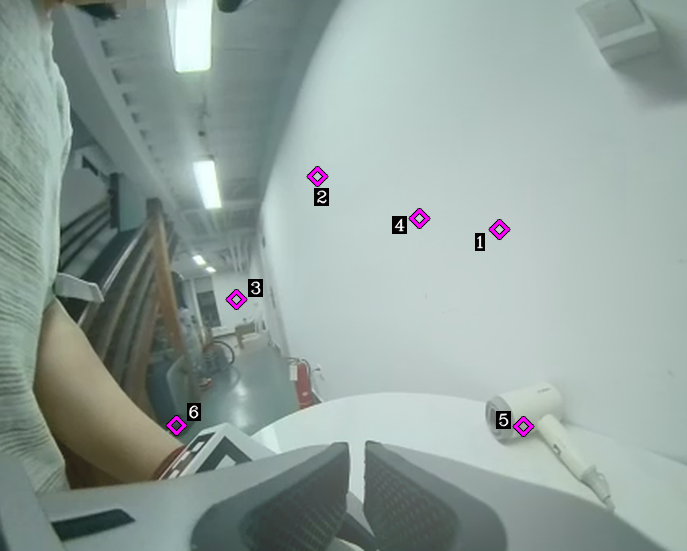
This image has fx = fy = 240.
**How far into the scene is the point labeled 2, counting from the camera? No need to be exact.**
123cm.

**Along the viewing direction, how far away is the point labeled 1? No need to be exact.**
40cm.

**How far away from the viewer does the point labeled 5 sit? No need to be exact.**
27cm.

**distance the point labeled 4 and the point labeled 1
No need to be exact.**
23cm.

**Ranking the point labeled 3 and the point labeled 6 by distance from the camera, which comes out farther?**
The point labeled 3.

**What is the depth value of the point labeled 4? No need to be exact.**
60cm.

